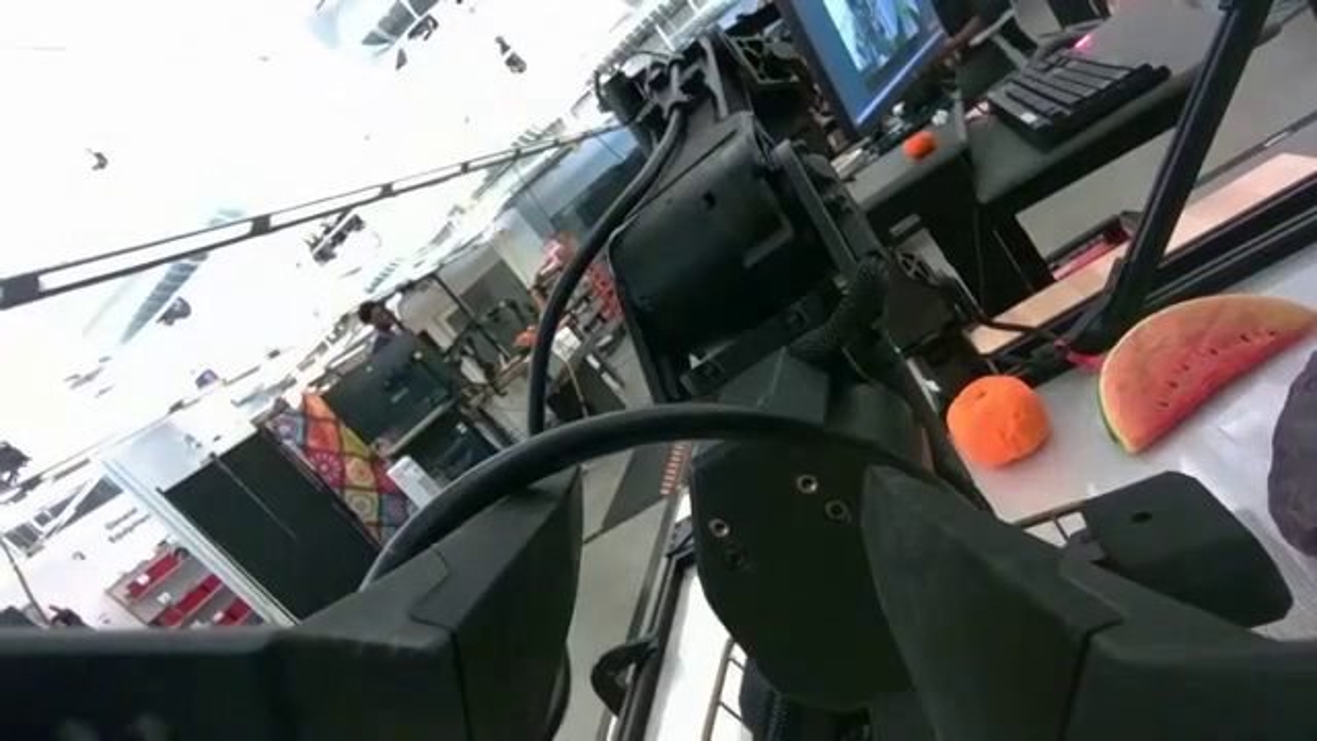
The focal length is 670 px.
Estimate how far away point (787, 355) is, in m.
0.19
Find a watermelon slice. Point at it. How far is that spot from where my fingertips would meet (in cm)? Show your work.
Where the fingertips would meet: pixel (726, 493), depth ≈ 11.0 cm
Watermelon slice: pixel (1200, 342), depth ≈ 40.7 cm
Forward = object depth - fingertip depth = 40.7 - 11.0 = 29.7 cm
Right of the fingertips ≈ 32.1 cm
Down from the fingertips ≈ -4.0 cm
Distance = √(forward² + right² + down²) = √(29.7² + 32.1² + (-4.0)²) = 43.9 cm
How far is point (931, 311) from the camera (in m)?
0.59
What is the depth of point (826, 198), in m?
0.19
